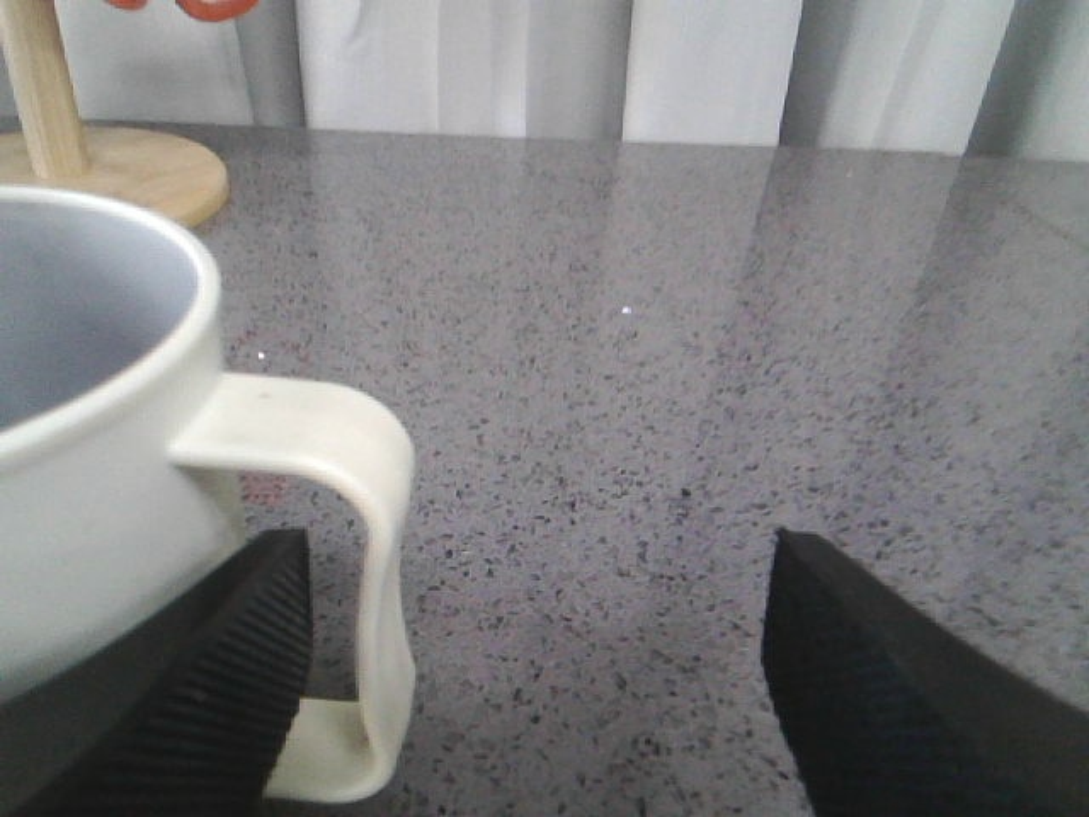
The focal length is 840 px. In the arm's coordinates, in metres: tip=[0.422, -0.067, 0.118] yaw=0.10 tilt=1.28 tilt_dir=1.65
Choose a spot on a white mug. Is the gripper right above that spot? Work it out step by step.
White mug: at (126, 424)
Spot straight below the gripper: below the image
Offset right in the image ~ -0.051 m
Offset up in the image ~ -0.002 m
Image right, in the arm's axes = (cos(yaw), sin(yaw)) = (cos(0.10), sin(0.10)) = (0.995, 0.100)
Image up, in the arm's axes = (-sin(yaw), cos(yaw)) = (-0.100, 0.995)
Move = offset right * image right + offset up * image up = -0.051 * (0.995, 0.100) + (-0.002) * (-0.100, 0.995) = (-0.051, -0.007) m
New position = tip + move = (0.422, -0.067) + (-0.051, -0.007) = (0.371, -0.074) m
Length of the move = sqrt((-0.051)**2 + (-0.007)**2) = 0.051 m
Lined up (within 0.02 m)? 0.051 >= 0.02, so no
